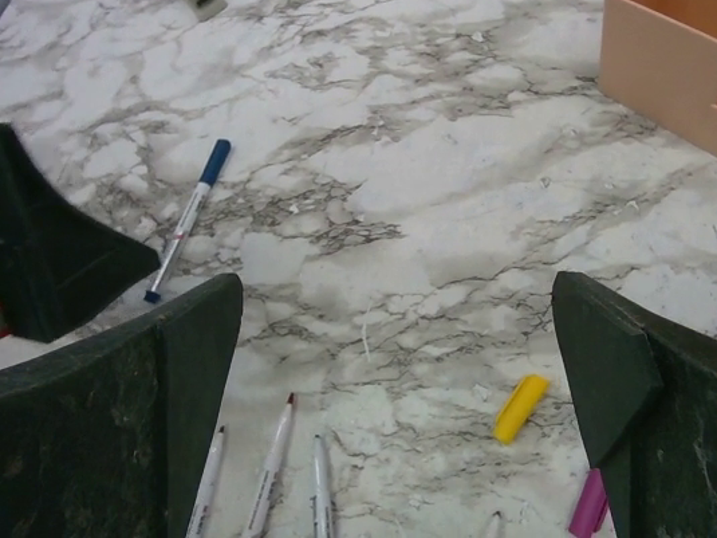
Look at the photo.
Could you tell me how far to the left or right the purple cap at (586, 517) is from the fingers, in centimeters? Answer in JSON. Positive means right.
Answer:
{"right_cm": 8.8}
Could you tell me how far to the left or right the yellow cap at (532, 387) is from the fingers, in centimeters? Answer in JSON. Positive means right.
Answer:
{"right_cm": 6.9}
Could you tell me how far to the left or right the pen at (274, 460) is from the fingers, in centimeters? Answer in JSON. Positive means right.
Answer:
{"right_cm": -7.9}
Distance the end effector must still advance to draw even with the yellow cap at (532, 387), in centimeters? Answer in JSON.
Answer:
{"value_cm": 3.1}
How far forward is the pen at (274, 460), measured from the fingertips along where the gripper points, in centimeters? Answer in JSON.
Answer:
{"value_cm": 0.7}
